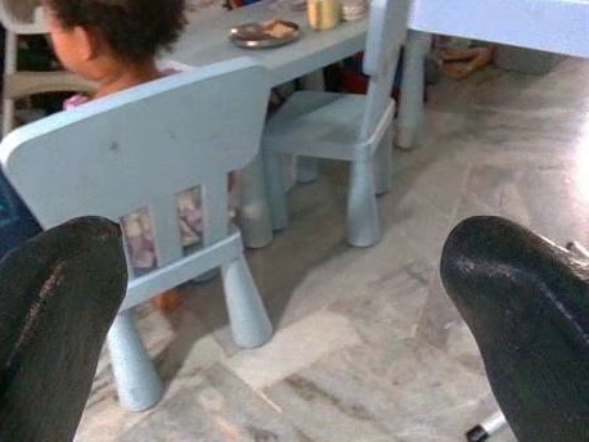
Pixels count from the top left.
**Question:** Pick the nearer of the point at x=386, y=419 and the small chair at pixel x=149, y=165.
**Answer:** the small chair at pixel x=149, y=165

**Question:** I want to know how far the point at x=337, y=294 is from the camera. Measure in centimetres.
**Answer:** 122.3 centimetres

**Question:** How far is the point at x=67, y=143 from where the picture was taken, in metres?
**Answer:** 0.616 metres

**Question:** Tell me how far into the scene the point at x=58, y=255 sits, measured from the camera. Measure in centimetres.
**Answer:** 7.6 centimetres

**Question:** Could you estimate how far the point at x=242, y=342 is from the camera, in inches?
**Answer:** 44.0 inches

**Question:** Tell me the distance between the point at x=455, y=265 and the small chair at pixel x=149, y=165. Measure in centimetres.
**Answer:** 66.5 centimetres

